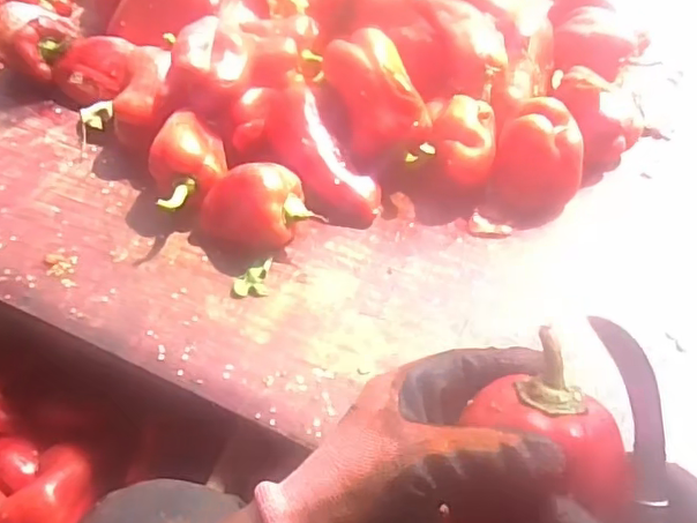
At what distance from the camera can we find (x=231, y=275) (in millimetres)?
598

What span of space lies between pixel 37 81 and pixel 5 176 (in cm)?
14.3

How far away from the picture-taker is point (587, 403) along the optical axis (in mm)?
320

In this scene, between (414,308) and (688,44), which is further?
(688,44)

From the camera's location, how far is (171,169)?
611 mm

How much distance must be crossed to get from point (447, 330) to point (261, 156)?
27.4 centimetres

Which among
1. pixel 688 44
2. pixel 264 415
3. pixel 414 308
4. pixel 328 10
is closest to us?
pixel 264 415

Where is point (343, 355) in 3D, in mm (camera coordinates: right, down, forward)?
(-4, 79, 547)

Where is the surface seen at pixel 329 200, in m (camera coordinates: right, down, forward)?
(-0.019, -0.060, 0.640)

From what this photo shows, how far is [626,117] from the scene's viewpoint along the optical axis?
2.110 ft

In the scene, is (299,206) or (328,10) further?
(328,10)

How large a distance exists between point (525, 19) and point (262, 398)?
23.12 inches

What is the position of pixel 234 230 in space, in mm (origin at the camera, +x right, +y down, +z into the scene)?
(-106, -29, 603)

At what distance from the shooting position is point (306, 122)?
647 millimetres

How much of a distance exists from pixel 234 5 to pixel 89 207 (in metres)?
0.326

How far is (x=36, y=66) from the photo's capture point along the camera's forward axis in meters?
0.755

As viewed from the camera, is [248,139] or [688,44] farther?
[688,44]

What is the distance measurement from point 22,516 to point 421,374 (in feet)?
1.361

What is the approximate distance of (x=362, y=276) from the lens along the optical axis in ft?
1.958

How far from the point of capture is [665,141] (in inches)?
28.04

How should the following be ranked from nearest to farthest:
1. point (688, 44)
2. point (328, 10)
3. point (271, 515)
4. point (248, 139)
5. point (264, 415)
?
1. point (271, 515)
2. point (264, 415)
3. point (248, 139)
4. point (328, 10)
5. point (688, 44)

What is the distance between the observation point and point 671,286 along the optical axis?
590 millimetres

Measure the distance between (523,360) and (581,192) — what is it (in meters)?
0.374
